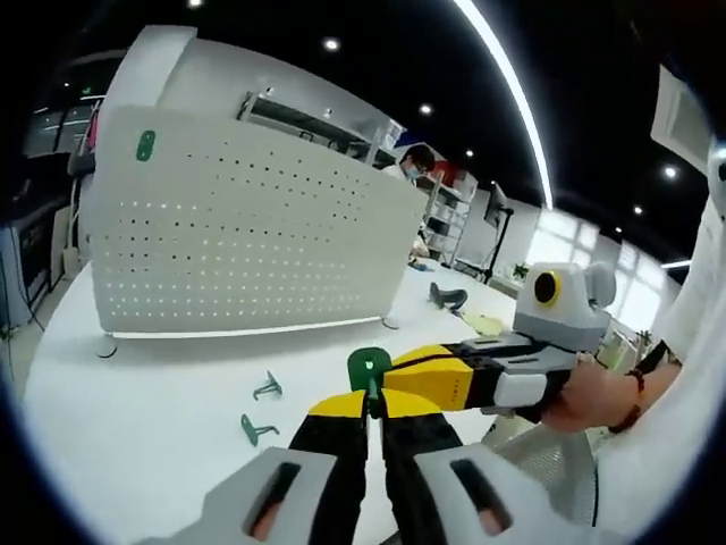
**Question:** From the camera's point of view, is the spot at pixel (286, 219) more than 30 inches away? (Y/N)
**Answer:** N

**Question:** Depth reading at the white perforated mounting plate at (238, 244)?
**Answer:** ~13.7 inches

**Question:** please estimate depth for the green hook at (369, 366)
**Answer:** ~4.9 inches

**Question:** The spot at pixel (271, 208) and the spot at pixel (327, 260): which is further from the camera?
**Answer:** the spot at pixel (327, 260)

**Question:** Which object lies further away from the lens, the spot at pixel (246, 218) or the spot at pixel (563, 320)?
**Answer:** the spot at pixel (246, 218)

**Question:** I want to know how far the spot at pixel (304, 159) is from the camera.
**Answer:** ~14.0 inches

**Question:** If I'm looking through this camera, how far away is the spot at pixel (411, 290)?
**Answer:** ~41.6 inches

